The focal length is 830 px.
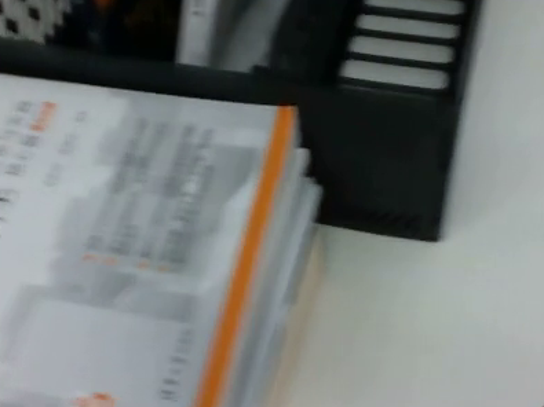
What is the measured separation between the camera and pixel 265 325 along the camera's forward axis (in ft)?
1.124

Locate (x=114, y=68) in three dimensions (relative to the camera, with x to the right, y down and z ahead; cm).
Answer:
(-7.3, -6.3, 39.3)

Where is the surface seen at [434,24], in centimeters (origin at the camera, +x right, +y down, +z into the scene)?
(10.3, -11.4, 54.1)

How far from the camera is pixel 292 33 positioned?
419mm

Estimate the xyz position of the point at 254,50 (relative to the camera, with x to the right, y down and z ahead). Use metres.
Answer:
(-0.010, -0.086, 0.472)

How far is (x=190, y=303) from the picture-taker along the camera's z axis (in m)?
0.318

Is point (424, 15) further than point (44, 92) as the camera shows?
Yes

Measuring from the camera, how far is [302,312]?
15.01 inches

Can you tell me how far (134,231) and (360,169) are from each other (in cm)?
11.7

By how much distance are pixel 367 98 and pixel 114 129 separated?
0.114 meters

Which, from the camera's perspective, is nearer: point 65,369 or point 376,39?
point 65,369

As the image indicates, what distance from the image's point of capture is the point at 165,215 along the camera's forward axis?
0.347m

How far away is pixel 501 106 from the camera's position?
490mm

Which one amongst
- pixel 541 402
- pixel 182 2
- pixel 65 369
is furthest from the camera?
pixel 182 2

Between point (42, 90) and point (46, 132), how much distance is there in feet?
0.095

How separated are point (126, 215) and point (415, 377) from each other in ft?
0.487

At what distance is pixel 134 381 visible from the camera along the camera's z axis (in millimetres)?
297

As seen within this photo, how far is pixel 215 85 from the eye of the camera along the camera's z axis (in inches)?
15.12

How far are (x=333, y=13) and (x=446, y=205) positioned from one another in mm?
144

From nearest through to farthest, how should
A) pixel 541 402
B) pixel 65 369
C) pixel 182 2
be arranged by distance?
pixel 65 369, pixel 541 402, pixel 182 2

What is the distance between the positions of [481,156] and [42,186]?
0.239 meters

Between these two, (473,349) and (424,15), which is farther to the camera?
(424,15)

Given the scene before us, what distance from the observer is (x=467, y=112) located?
489 mm
